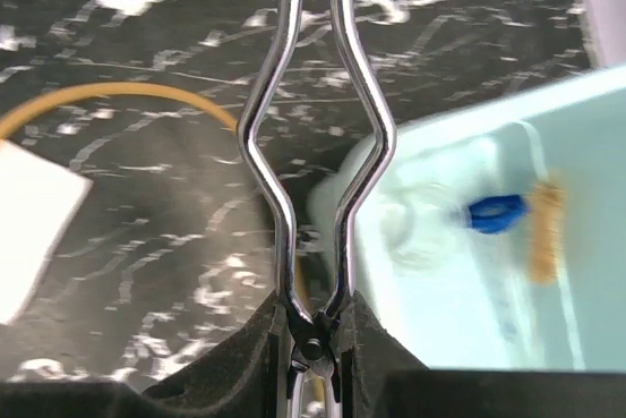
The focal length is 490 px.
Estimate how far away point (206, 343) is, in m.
0.34
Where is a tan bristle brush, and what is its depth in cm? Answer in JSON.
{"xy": [546, 198], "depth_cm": 36.9}
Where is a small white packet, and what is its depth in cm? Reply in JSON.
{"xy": [28, 195], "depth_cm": 28.9}
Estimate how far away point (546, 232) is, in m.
0.37
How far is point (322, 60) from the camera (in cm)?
34.6
